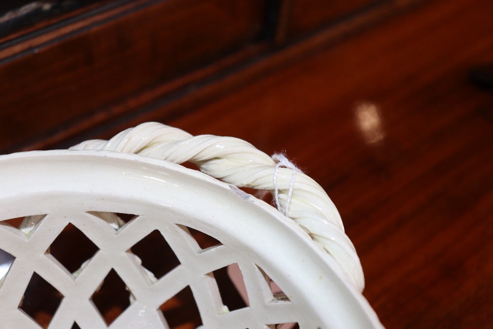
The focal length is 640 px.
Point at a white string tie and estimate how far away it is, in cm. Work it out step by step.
Position in the image: (288, 165)
Opposite edges: (282, 153), (286, 215)
Size in the image = √((286 - 282)² + (215 - 153)²) = 62 px
Physical size ≈ 1.9 cm
Distance from the camera = focal length · physical size / size in the image = 640 · 1.9 / 62 = 19.6 cm
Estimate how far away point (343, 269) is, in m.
0.18
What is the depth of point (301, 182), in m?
0.19
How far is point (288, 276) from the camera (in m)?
0.18
